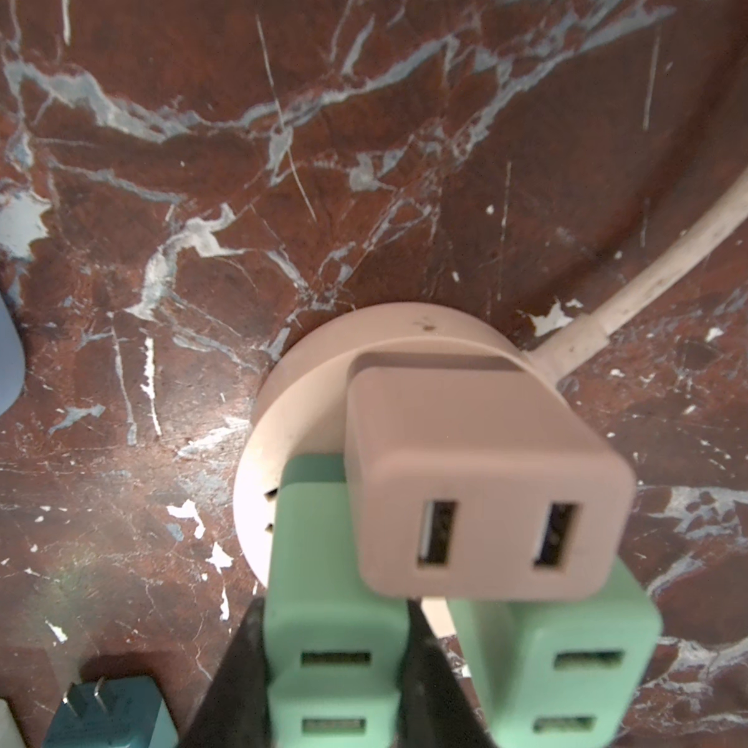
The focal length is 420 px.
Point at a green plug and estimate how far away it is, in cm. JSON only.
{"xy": [332, 647], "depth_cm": 7.3}
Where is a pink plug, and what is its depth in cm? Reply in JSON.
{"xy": [483, 472], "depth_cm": 6.0}
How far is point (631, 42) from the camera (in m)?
0.102
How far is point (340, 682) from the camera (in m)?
0.076
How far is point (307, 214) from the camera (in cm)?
11.7
